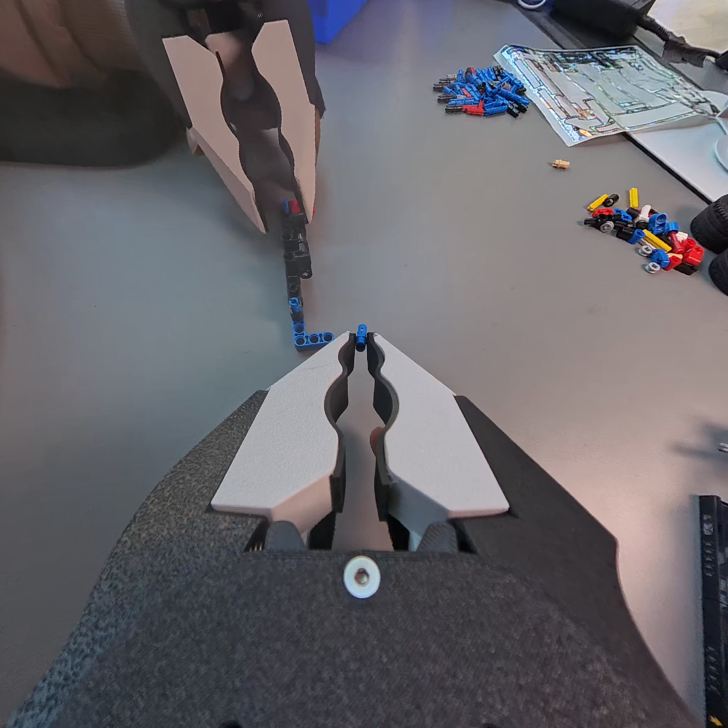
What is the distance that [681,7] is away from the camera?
2.230m

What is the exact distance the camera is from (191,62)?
16.5cm

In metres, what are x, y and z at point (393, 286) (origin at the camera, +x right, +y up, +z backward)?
(0.020, 0.052, -0.206)

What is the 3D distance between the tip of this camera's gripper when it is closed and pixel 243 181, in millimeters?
122

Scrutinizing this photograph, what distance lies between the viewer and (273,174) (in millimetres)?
243

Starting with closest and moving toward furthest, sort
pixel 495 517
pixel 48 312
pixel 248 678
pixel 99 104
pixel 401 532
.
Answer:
pixel 248 678 → pixel 495 517 → pixel 401 532 → pixel 48 312 → pixel 99 104

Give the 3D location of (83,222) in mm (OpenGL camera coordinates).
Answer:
(-194, 98, -211)

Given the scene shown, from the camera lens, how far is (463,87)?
0.306 metres

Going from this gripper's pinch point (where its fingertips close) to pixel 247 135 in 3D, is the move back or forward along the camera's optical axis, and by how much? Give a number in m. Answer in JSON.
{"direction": "forward", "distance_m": 0.108}

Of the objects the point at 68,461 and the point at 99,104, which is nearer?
the point at 68,461

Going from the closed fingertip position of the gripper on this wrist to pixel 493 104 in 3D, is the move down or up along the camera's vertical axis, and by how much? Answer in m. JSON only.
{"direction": "up", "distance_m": 0.237}

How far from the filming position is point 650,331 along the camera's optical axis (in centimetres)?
20.3

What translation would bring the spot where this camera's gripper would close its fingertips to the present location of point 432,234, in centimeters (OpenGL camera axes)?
(5.1, 8.2, -7.5)

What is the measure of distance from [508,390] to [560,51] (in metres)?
0.439

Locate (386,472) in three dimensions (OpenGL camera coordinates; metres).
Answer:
(0.005, -0.026, -0.072)

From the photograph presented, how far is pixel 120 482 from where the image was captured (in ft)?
0.484

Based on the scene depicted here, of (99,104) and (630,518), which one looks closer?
(630,518)

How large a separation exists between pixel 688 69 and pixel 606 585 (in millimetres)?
597

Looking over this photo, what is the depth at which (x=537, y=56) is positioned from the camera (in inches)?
13.35

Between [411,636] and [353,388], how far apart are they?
135 mm

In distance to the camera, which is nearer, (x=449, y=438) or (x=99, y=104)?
(x=449, y=438)

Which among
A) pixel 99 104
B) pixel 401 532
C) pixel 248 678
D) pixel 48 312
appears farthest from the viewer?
pixel 99 104

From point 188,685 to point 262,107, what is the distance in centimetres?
29.3

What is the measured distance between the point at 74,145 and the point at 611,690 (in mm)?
367

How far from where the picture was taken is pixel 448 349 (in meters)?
0.189

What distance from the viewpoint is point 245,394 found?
0.169 metres

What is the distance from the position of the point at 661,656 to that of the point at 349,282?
0.240 metres
